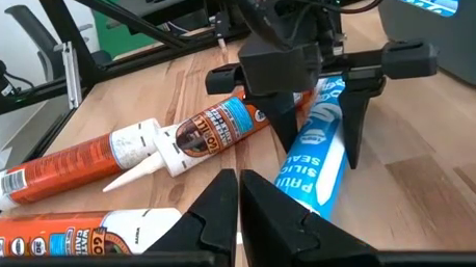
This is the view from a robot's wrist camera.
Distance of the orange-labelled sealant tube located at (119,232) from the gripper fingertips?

0.191 m

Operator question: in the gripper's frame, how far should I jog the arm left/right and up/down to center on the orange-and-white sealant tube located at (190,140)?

left by 0.031 m, then down by 0.088 m

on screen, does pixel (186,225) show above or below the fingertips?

below

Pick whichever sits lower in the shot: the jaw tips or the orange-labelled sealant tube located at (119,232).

the orange-labelled sealant tube located at (119,232)

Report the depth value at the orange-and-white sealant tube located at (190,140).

0.362 m

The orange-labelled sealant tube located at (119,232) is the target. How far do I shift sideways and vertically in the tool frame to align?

left by 0.082 m, then down by 0.119 m

